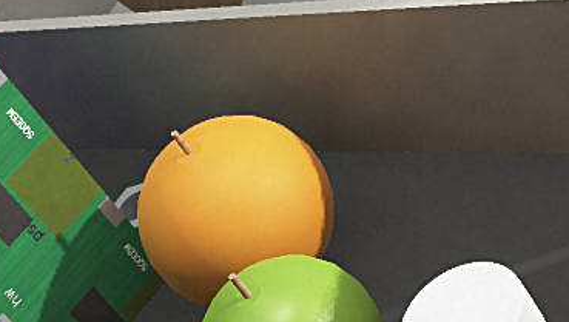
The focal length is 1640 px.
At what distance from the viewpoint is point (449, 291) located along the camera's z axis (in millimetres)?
369

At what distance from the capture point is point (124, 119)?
71.2 centimetres

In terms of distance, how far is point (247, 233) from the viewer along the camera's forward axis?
0.57 meters

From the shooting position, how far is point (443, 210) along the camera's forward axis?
1.957ft
